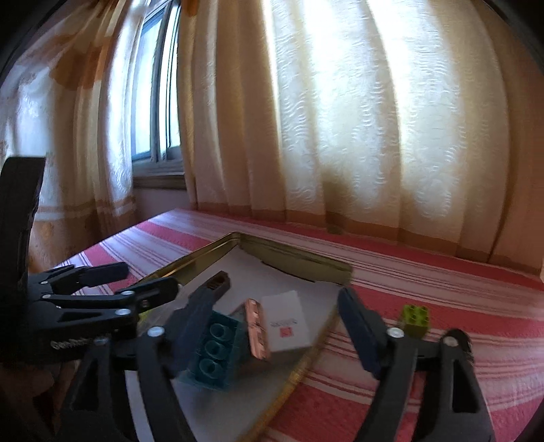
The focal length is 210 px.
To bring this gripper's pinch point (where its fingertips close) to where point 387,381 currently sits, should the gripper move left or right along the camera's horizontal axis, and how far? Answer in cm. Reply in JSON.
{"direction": "right", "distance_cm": 3.4}

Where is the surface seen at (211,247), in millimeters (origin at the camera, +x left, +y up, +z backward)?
(92, -19, -296)

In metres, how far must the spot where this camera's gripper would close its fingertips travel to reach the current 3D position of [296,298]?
0.09

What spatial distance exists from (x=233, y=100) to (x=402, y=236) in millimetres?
480

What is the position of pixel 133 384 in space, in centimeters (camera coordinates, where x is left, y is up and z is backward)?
(13.2, -14.0, -12.2)

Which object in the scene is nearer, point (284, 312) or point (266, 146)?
point (284, 312)

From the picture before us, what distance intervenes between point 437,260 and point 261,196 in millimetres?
415

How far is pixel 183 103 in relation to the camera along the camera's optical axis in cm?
47.0

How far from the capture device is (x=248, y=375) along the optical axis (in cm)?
15.4

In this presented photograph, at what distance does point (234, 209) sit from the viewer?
537 mm

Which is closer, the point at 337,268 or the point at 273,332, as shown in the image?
the point at 273,332

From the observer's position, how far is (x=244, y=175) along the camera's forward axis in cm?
48.1

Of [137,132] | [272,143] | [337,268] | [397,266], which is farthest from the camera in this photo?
[137,132]

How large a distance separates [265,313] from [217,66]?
525 mm

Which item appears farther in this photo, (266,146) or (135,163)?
(135,163)

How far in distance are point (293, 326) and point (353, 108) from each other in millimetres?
377

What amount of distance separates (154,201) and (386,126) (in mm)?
858

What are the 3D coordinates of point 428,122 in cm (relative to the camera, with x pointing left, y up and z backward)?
(-28.1, 20.4, -26.2)

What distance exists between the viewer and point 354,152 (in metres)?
0.36

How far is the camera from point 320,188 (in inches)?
16.26

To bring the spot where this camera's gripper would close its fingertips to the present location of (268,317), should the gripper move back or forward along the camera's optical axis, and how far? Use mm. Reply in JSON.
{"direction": "forward", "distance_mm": 61}

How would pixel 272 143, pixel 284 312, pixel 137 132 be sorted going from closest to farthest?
pixel 284 312 < pixel 272 143 < pixel 137 132

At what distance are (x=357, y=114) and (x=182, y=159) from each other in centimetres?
48.6

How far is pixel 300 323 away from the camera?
18.2 centimetres

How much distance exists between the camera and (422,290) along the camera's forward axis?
254mm

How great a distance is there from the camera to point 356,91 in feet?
0.98

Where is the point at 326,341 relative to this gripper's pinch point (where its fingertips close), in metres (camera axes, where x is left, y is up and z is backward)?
(-0.054, -0.077, -0.067)
